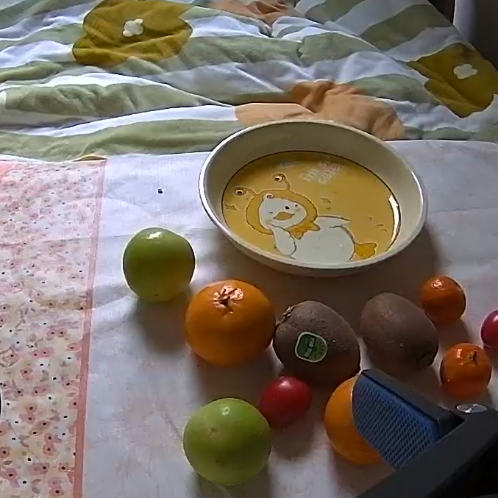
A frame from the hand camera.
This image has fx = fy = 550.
Image-space vertical direction of the cream bowl at column 260, row 141 relative to the big green fruit at column 227, row 434: up or down?
[a] up
[b] down
[a]
With the gripper camera view in mind, would the big green fruit at column 227, row 434 be narrower than 90 millimetres?
[a] No
[b] Yes
[b]
Against the big green fruit at column 227, row 434, is the cream bowl at column 260, row 141 nearer to or farther from the camera? Choose closer or farther.
[a] closer
[b] farther
[b]
To be at the cream bowl at column 260, row 141, must the cherry tomato at column 285, row 401 go farther from the camera or closer to it?
[a] closer
[b] farther
[b]
